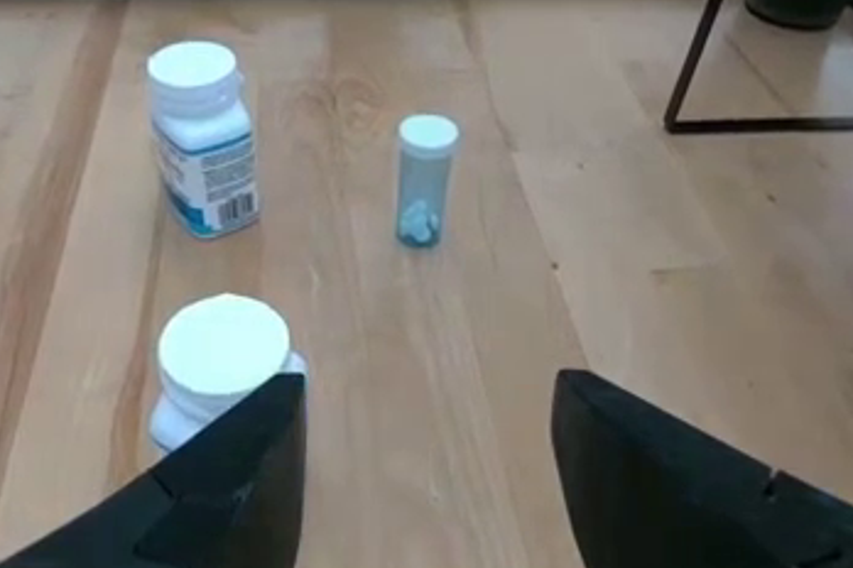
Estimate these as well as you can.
In the pointing direction, the distance still to close between the jaws and the vial near (427, 130) is 26.2 centimetres.
